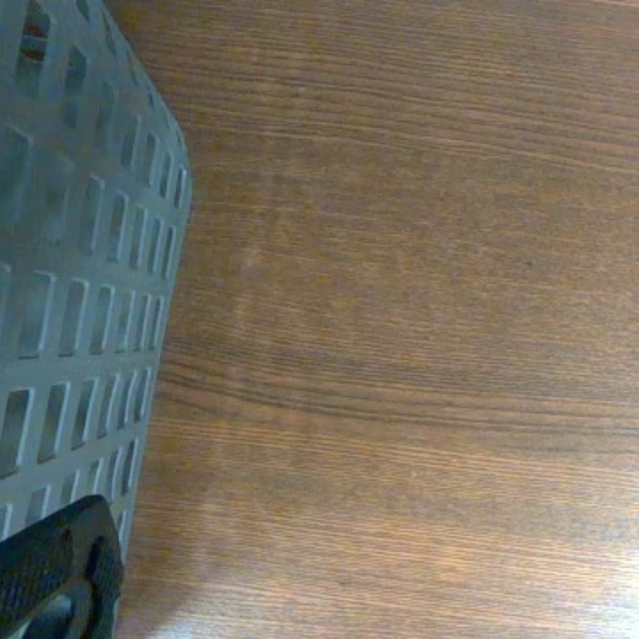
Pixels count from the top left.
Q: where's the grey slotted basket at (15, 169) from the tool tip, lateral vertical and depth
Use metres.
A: Left 0.12 meters, up 0.04 meters, forward 0.11 meters.
